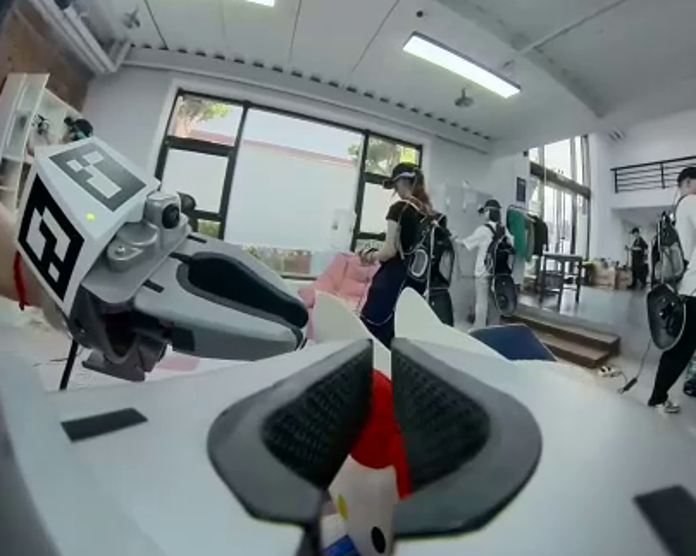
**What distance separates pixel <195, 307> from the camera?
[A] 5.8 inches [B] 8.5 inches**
A

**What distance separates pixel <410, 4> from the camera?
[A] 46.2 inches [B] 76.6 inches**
A

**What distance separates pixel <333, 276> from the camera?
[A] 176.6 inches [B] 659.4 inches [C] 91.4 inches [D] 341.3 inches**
C

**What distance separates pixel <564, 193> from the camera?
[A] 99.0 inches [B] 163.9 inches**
B

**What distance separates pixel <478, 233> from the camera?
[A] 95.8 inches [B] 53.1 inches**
A

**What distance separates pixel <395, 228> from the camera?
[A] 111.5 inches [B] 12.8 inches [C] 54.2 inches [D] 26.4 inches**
C

